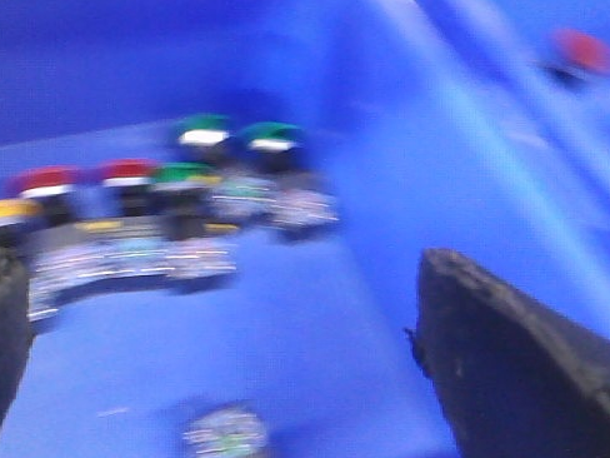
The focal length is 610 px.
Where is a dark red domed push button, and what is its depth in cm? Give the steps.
Location: (48, 185)
Opposite edges: (48, 167), (48, 223)
Size in pixels = 223 − 167 = 56 px
Physical size ≈ 3.4 cm
Distance = focal length × physical size ÷ size in pixels = 610 × 3.4 ÷ 56 = 37.0 cm
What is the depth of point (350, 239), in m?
0.401
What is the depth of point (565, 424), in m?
0.069
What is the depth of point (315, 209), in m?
0.398
